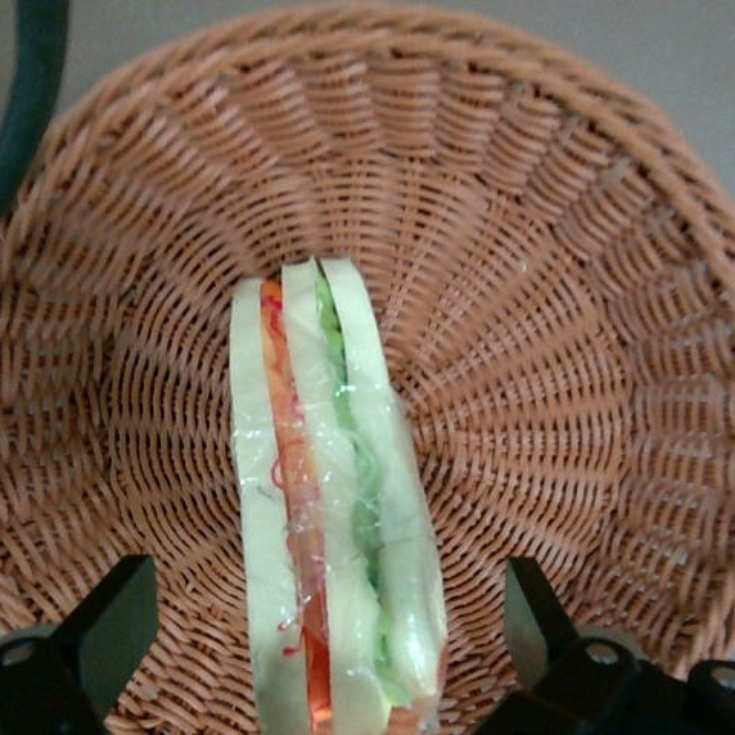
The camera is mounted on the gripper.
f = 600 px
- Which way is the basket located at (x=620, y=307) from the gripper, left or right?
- Right
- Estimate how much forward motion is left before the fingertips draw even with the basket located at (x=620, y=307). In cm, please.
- About 7.2 cm
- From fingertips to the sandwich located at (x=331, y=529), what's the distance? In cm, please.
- About 1.3 cm
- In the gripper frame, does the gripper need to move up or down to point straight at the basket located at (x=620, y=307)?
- Up
